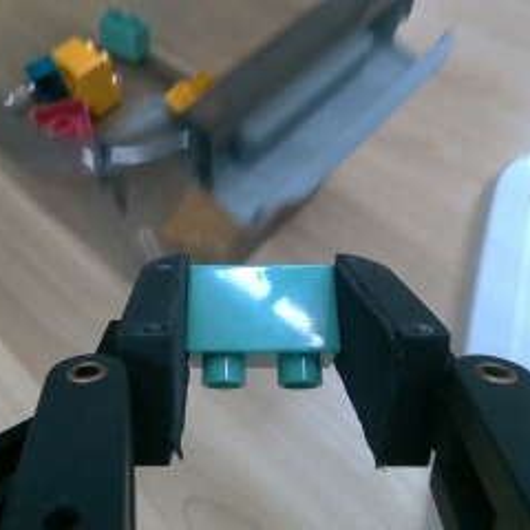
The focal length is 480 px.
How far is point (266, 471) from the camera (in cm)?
19.4
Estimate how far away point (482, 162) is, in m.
0.262
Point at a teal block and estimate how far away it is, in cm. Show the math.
Position in the image: (124, 29)
Edge pixels: (100, 35), (149, 35)
Size in pixels = 149 − 100 = 49 px
True size ≈ 3.3 cm
Depth = focal length × true size / size in pixels = 480 × 3.3 / 49 = 32.3 cm
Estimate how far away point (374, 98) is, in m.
0.154
